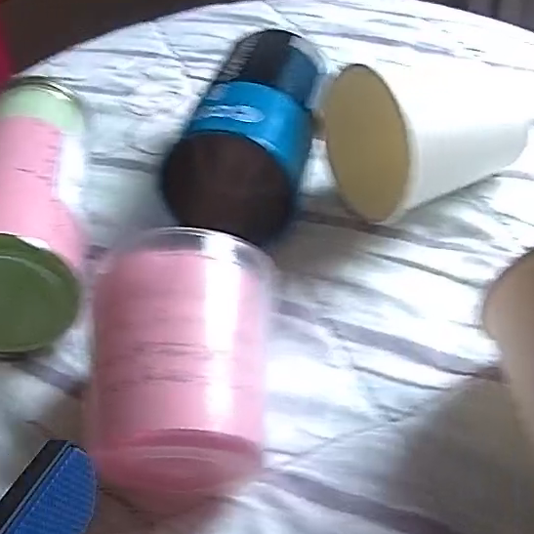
Width across the white paper cup at x=409, y=137, please.
[A] 98 mm
[B] 59 mm
Answer: [B] 59 mm
Okay, and how long is the white paper cup at x=409, y=137?
[A] 436 mm
[B] 260 mm
[C] 155 mm
[D] 92 mm
Answer: [D] 92 mm
Can you see whether the pink cup at x=182, y=304 or the white paper cup at x=409, y=137 is farther from the camera?
[A] the pink cup
[B] the white paper cup
Answer: [B] the white paper cup
Looking at this photo, what's the depth of the blue can?
[A] 162 mm
[B] 245 mm
Answer: [B] 245 mm
